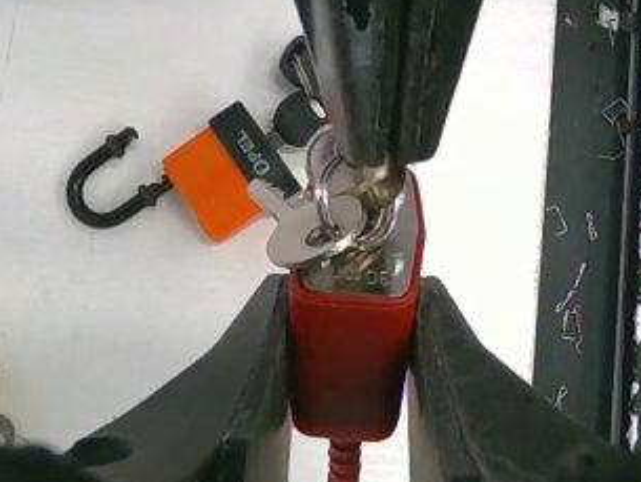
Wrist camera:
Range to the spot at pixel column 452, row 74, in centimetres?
9.3 cm

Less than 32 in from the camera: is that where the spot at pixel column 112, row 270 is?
Yep

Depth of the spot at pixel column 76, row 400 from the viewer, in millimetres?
342 mm

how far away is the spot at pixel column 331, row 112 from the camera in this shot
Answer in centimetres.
10.0 cm

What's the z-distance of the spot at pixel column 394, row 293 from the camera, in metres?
0.110 m

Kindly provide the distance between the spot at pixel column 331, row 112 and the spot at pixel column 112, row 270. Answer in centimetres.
26.3 cm

